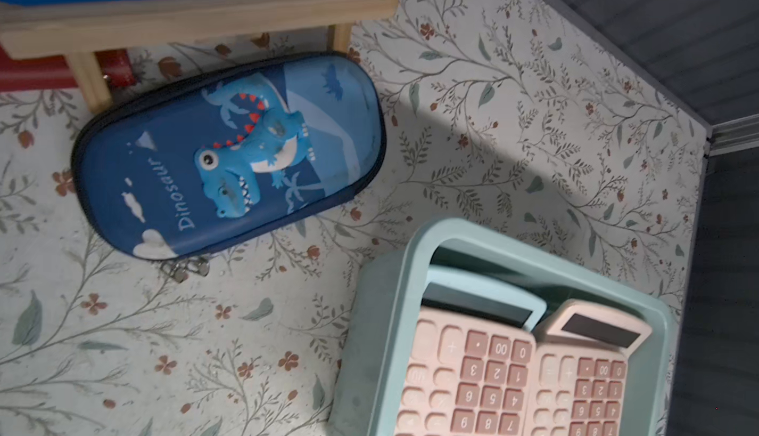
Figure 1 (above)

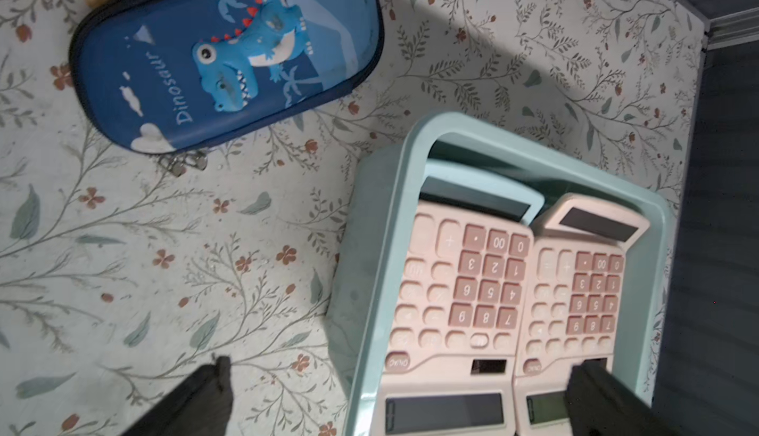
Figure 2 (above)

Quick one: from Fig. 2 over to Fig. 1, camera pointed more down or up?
up
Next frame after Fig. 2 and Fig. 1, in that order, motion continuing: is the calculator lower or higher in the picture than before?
lower
